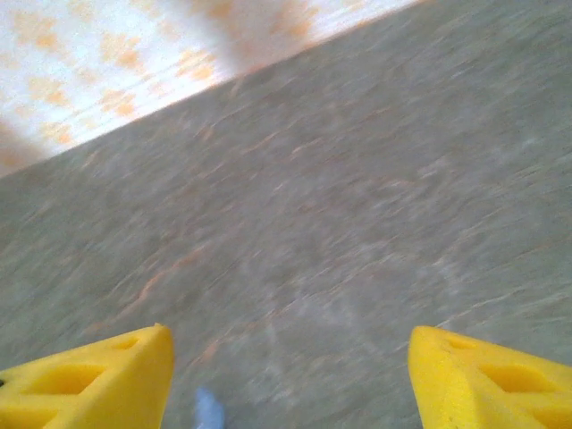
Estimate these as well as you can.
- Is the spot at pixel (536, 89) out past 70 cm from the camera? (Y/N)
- N
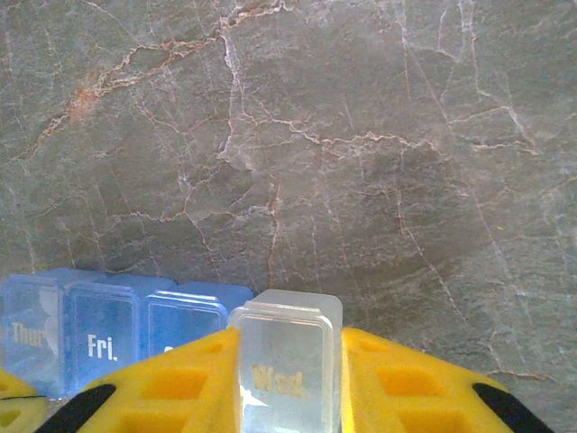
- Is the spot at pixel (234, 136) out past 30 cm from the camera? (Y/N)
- N
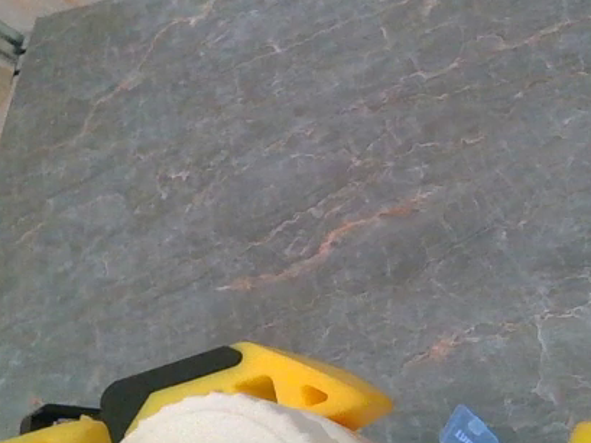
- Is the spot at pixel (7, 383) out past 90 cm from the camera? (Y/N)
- N
